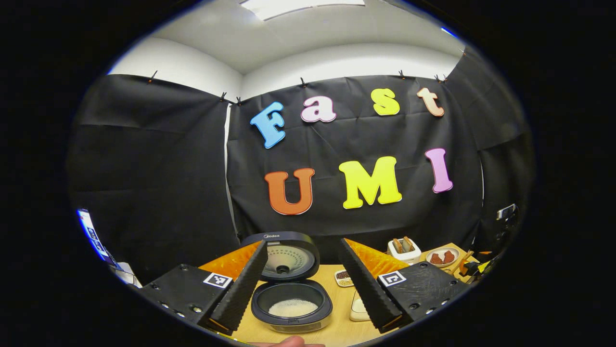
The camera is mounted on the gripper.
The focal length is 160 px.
Which is at less depth: point (278, 205) or point (282, 88)?
Looking at point (278, 205) and point (282, 88), what sits nearer the lens is point (278, 205).
Find the depth of point (293, 77). No need to be exact.
The distance between the camera and point (293, 77) comes out to 125 cm.
Give me the depth of point (383, 233). No need to be exact.
In this image, the depth of point (383, 233) is roughly 71 cm.
depth of point (426, 241)
No need to be exact.
The camera is separated from point (426, 241) by 63 cm.
Tell me the distance from the viewpoint to point (262, 73). No need to be exact.
Point (262, 73) is at a depth of 148 cm.
How far off is point (326, 120) from whoever took this picture? No need to be exact.
Point (326, 120) appears at a camera distance of 91 cm.
